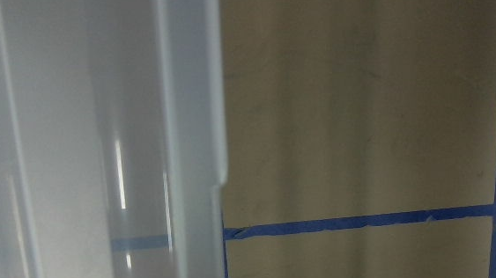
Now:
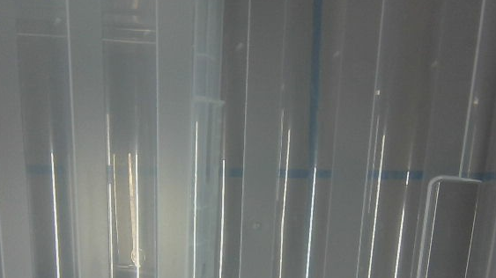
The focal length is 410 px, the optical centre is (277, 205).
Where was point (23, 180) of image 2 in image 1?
out of view
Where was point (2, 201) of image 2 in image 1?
out of view
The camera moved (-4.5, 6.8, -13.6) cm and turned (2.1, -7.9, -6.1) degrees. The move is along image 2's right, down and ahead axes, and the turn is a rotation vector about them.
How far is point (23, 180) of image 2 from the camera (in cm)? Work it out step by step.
Same point in image 1: out of view, so can't triangulate
Estimated depth: about 41.4 cm
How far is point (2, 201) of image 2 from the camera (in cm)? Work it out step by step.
Same point in image 1: out of view, so can't triangulate
Estimated depth: about 42.0 cm
